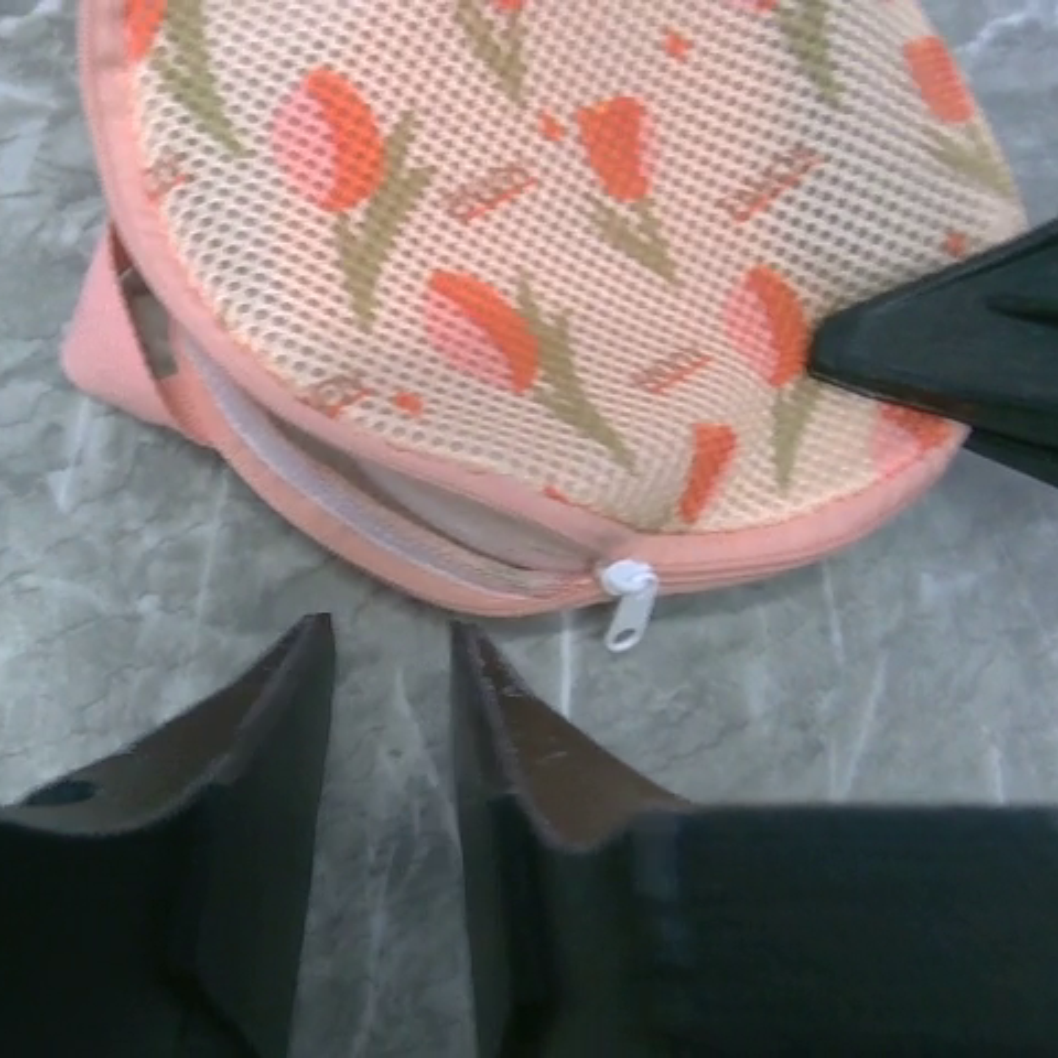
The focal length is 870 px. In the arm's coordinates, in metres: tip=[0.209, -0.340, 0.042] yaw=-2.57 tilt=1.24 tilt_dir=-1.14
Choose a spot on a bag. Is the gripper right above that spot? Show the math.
Bag: at (494, 265)
Going straight down, the gripper lands at: (345, 663)
Offset right in the image ≈ 0.017 m
Offset up in the image ≈ 0.075 m
Image right, in the arm's axes = (cos(yaw), sin(yaw)) = (cos(-2.57), sin(-2.57)) = (-0.841, -0.541)
Image up, in the arm's axes = (-sin(yaw), cos(yaw)) = (0.541, -0.841)
Move = offset right × image right + offset up × image up = 0.017 × (-0.841, -0.541) + 0.075 × (0.541, -0.841) = (0.026, -0.072) m
New position = tip + move = (0.209, -0.340) + (0.026, -0.072) = (0.235, -0.412) m
Distance to move = √(0.026² + (-0.072)²) = 0.077 m
Lined up (within 0.02 m)? 0.077 ≥ 0.02, so no
